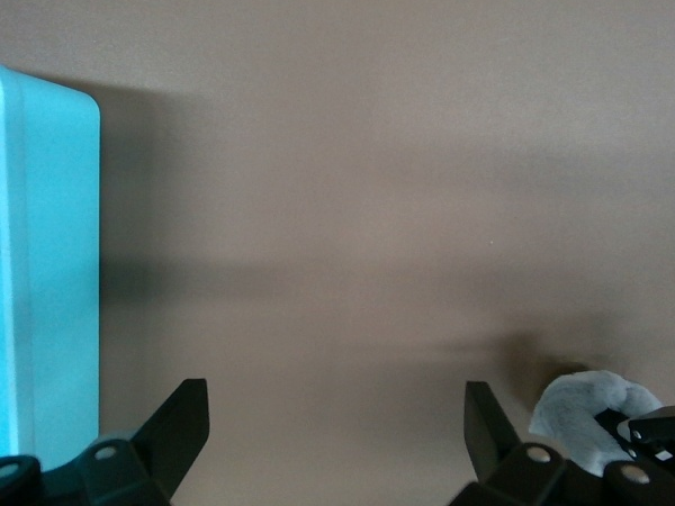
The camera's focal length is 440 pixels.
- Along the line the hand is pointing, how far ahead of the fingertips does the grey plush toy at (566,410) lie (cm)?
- Approx. 15.4 cm
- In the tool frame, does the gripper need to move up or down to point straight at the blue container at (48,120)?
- Up
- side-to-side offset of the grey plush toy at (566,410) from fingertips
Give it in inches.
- Right by 6.4 in
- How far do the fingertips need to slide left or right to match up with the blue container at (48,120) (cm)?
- Left by 14.8 cm
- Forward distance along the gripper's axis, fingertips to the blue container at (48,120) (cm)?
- Approx. 6.4 cm
